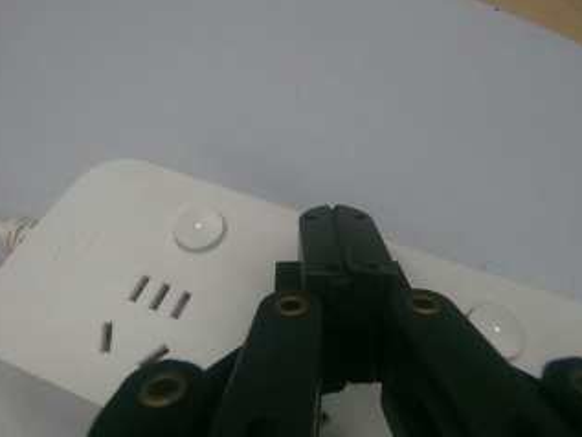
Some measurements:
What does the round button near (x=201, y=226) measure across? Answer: Around 0.014 meters
